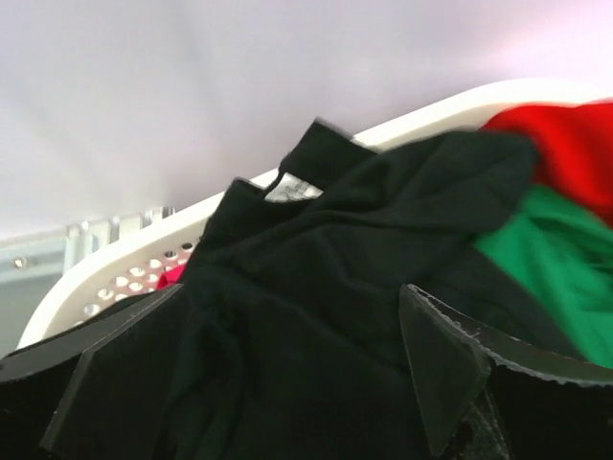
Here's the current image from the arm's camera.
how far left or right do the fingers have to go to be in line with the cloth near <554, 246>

Right by 0.123 m.

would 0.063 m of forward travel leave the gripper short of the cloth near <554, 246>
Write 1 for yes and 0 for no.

0

